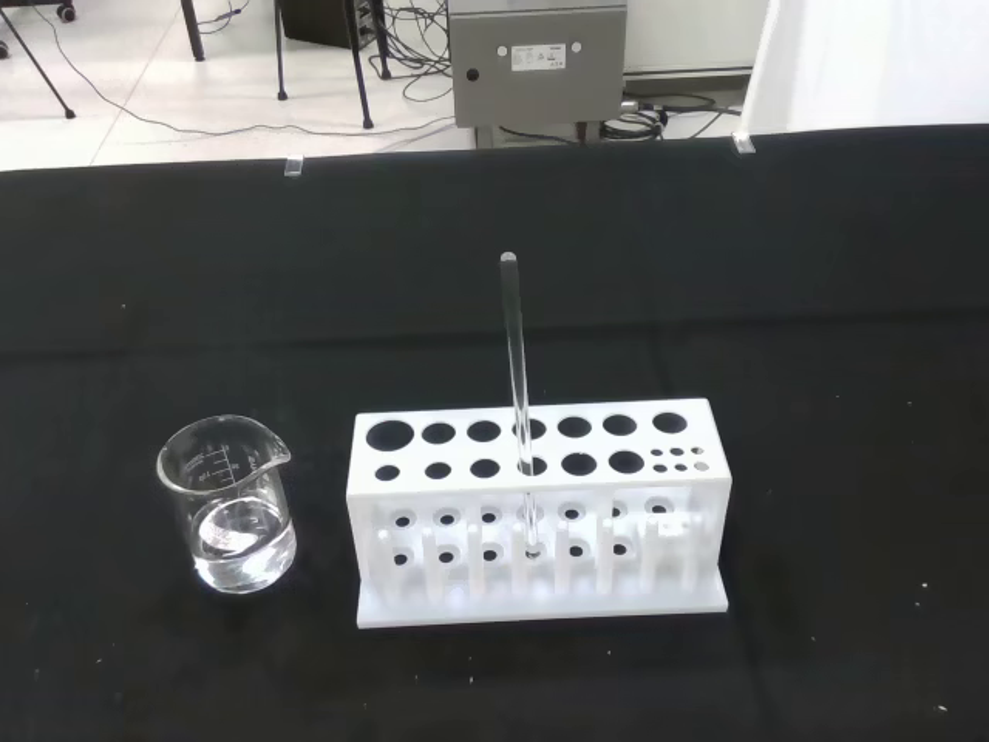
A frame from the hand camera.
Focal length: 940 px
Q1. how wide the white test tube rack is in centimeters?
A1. 13.1 cm.

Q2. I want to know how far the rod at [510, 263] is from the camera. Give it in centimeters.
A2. 45.3 cm.

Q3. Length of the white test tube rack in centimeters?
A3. 22.6 cm.

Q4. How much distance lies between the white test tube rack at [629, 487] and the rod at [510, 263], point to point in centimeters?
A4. 17.4 cm.

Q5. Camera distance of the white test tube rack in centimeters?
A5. 55.6 cm.

